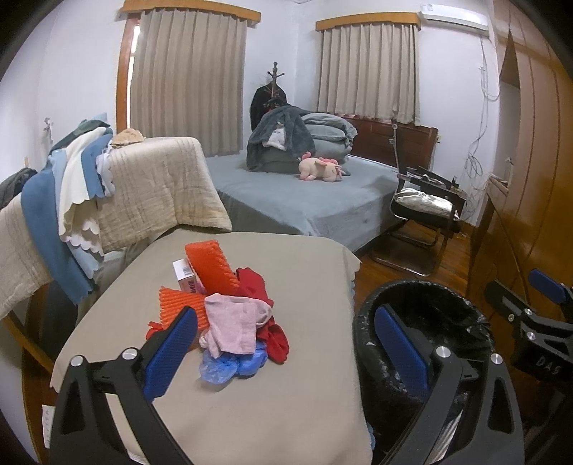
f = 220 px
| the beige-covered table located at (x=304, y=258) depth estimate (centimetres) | 56.8 |
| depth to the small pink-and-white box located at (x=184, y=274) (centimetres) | 33.8 |
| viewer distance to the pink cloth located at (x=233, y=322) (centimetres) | 30.4 |
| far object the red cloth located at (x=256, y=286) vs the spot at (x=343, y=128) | spot at (x=343, y=128) |
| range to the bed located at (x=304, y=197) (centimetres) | 107.8 |
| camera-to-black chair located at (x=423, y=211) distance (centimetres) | 111.4 |
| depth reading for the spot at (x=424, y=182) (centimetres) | 101.6 |
